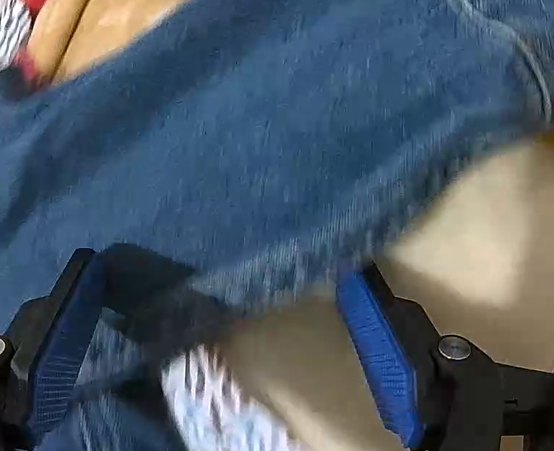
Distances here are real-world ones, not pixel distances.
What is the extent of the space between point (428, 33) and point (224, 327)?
0.09 metres

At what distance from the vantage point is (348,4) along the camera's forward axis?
115mm

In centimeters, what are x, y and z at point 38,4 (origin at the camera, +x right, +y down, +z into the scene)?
(-17.3, -15.8, 26.6)

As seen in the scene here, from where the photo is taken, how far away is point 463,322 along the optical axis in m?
0.10

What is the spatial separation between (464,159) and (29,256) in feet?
0.42

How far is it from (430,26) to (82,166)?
0.353 feet

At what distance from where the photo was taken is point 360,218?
4.18 inches

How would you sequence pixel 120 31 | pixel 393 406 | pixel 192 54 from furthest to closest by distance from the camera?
pixel 120 31
pixel 192 54
pixel 393 406

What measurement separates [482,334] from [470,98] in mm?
56

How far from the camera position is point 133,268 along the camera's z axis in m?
0.12

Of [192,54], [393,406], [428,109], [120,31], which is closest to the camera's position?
[393,406]

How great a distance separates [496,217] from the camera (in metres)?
0.10

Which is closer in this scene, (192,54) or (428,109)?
(428,109)

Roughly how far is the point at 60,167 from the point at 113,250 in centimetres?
3.3

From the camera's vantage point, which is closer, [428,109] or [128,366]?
[428,109]

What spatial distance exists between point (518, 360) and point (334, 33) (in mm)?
98

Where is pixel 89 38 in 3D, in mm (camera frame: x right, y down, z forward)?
(-86, -84, 180)

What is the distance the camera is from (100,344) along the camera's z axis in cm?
12.1

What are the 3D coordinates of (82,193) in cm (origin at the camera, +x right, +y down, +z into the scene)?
(-5.8, -0.8, 12.5)

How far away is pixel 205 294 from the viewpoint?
11.4 cm

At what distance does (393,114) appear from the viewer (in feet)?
0.34

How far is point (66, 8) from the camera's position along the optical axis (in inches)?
7.52

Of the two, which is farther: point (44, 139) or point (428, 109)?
point (44, 139)
